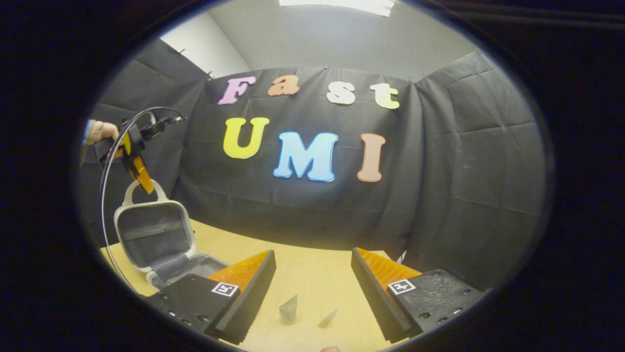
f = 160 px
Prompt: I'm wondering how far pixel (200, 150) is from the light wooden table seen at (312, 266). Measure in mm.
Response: Looks like 1093 millimetres.

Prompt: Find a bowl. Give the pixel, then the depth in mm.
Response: I'd need a view that shows the bowl, and this one doesn't.

